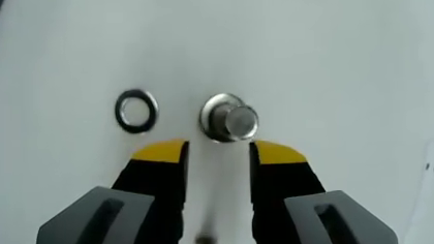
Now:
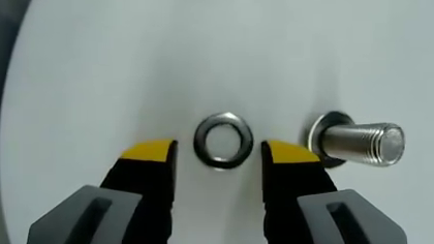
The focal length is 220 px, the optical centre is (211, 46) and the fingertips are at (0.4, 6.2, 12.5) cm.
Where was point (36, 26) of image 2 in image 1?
[14, 20]
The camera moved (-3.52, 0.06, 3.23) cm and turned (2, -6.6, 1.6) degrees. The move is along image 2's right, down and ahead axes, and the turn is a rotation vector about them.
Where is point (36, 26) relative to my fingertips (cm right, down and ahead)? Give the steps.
Same point in image 1: (14, 20)
Lens distortion: too large to triangulate
Depth by eye ~ 15.5 cm
Right of the camera ~ -16.2 cm
Down from the camera ~ -1.8 cm
From the fingertips = (right, down, depth) - fingertips = (-16.2, -1.8, 15.5) - (0.4, 6.2, 12.5) = (-16.6, -8.0, 3.0) cm
Would the fingertips close on that exact spot? no
